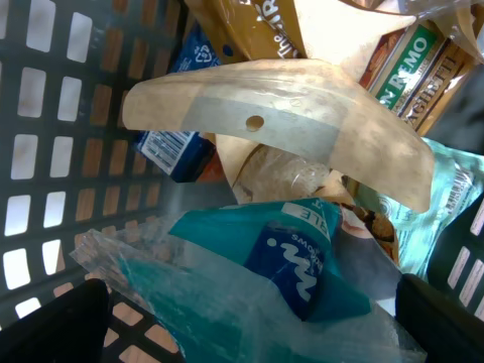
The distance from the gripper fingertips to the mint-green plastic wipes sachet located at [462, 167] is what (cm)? 16.4
